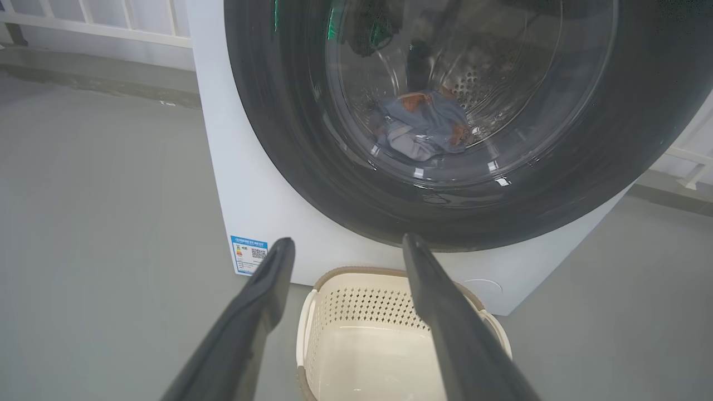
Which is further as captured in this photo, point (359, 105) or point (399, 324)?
point (399, 324)

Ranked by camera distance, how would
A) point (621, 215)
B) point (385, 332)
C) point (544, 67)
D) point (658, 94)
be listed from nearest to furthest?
point (658, 94)
point (544, 67)
point (385, 332)
point (621, 215)

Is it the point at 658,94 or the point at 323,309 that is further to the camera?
the point at 323,309

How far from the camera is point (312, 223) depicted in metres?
0.446

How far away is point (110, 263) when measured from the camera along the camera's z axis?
0.531 m

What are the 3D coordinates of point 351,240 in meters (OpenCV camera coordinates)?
(-0.010, 0.080, 0.464)

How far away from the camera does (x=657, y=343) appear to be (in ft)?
1.905

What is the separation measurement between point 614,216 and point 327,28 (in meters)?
1.235

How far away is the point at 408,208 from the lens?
367 mm

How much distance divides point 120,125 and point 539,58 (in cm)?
110.0

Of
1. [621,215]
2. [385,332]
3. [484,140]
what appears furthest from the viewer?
[621,215]

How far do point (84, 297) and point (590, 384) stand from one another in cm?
95.0

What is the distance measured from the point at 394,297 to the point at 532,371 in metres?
0.292

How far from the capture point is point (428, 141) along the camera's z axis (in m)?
0.427

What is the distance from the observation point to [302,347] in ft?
1.104

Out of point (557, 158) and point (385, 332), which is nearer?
point (557, 158)

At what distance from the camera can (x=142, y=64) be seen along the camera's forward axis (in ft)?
3.407

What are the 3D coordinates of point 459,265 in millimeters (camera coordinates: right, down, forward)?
(180, 128, 484)

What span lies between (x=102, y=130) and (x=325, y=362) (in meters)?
0.941

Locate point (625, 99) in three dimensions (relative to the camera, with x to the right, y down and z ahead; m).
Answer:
(0.274, -0.097, 0.267)

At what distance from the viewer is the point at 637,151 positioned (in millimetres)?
280

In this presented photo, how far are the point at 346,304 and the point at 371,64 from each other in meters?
0.402

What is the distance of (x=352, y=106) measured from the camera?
0.363m
